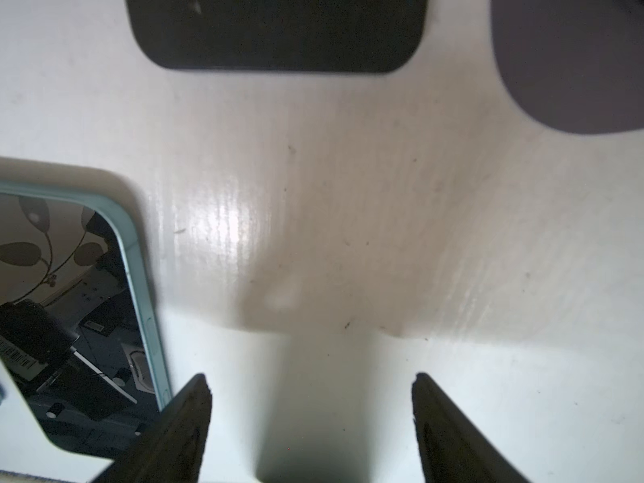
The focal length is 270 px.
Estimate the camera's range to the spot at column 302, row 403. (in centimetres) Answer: 13.1
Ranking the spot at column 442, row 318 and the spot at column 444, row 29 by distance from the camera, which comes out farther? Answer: spot at column 442, row 318
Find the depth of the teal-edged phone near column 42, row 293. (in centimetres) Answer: 9.9
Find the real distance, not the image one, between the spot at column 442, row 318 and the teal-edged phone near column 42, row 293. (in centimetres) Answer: 15.2
